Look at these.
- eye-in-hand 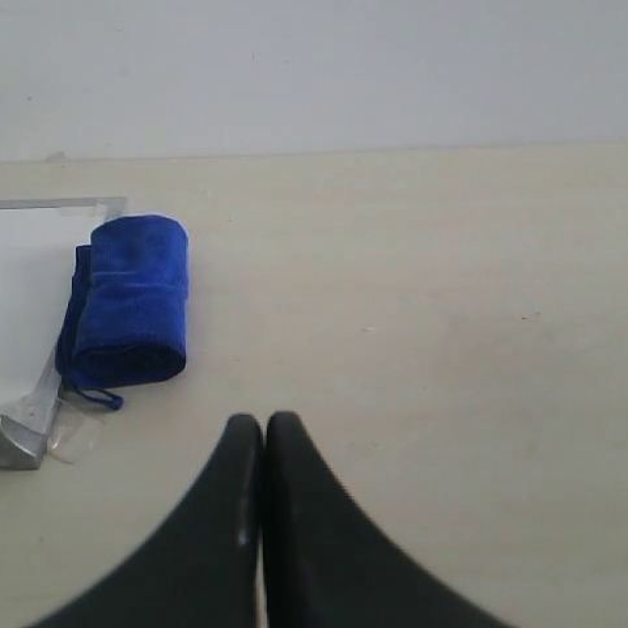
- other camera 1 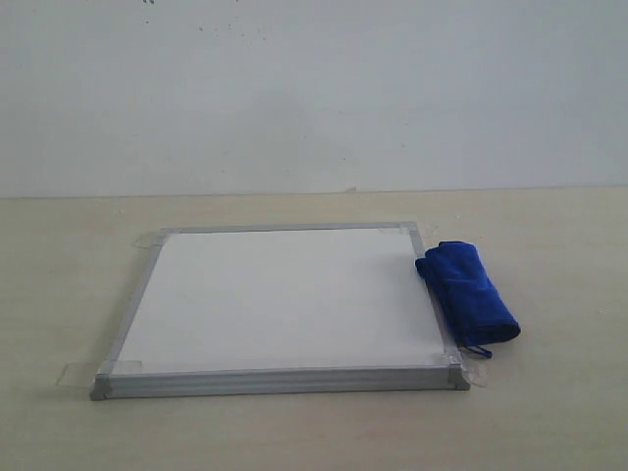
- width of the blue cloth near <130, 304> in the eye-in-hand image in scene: 3.2 inches
